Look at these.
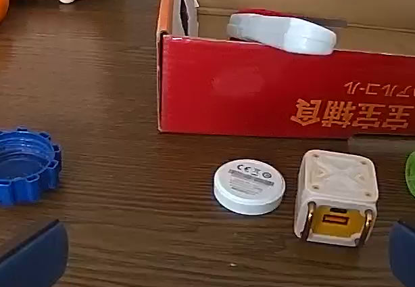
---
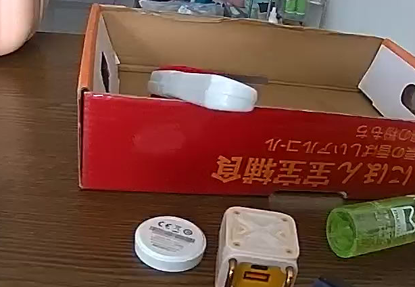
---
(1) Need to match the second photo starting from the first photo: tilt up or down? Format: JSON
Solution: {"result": "up"}
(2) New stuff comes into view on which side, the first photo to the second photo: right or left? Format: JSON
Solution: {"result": "right"}
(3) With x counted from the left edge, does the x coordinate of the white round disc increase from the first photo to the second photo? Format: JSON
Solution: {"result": "no"}
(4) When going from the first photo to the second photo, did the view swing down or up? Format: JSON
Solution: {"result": "up"}
